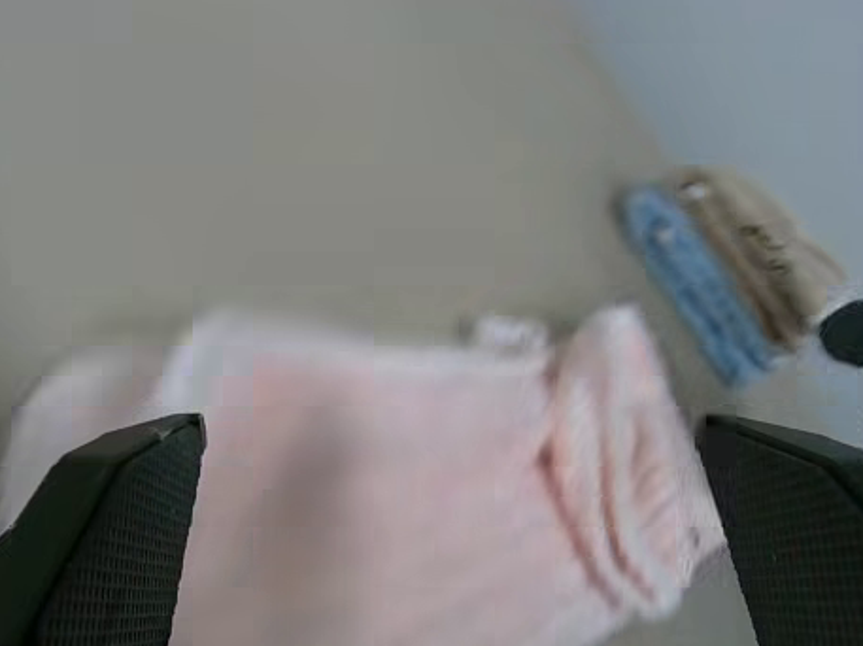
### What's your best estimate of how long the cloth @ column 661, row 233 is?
168 millimeters.

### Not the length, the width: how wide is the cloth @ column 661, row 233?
41 millimeters.

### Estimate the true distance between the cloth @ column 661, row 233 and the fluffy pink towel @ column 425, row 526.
404 millimeters.

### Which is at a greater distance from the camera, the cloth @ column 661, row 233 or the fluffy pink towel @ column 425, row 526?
The cloth.

